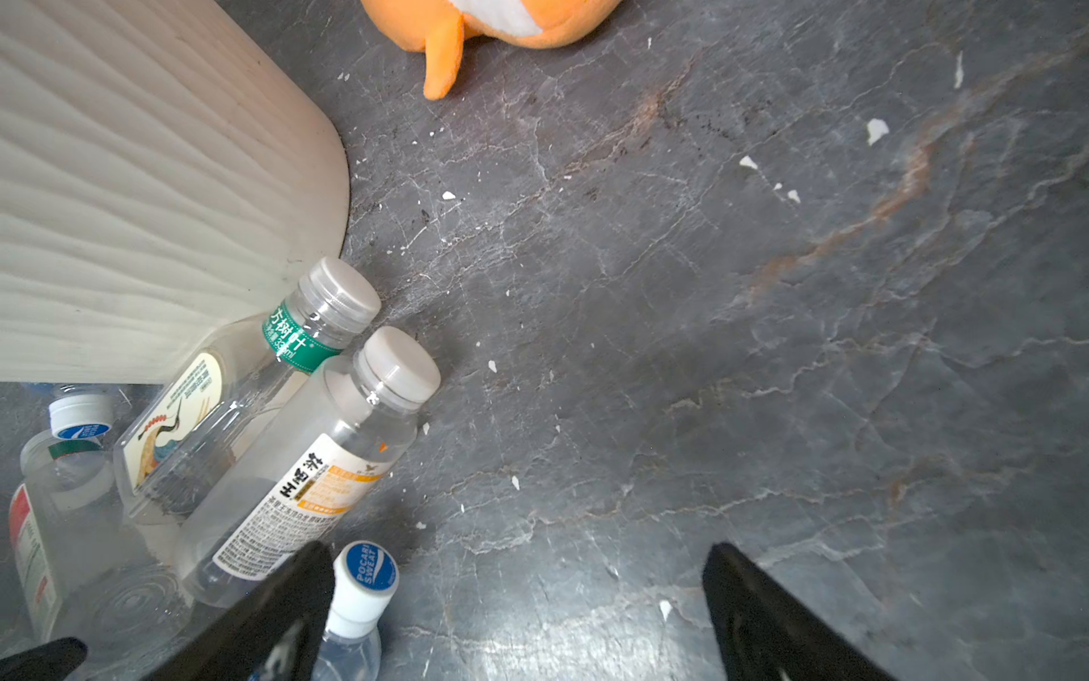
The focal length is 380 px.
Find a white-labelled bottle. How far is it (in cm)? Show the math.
Pixel: (338, 436)
Endpoints: (263, 432), (350, 509)
Span in pixels = sqrt((350 - 263)^2 + (509 - 432)^2) = 116 px
Physical span: about 5.4 cm
Depth = focal length * physical span / span in pixels = 380 * 5.4 / 116 = 17.7 cm
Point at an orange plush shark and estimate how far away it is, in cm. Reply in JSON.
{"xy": [429, 26], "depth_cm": 21.3}
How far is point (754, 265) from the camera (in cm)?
16.8
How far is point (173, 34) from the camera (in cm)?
16.6
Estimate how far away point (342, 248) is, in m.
0.261
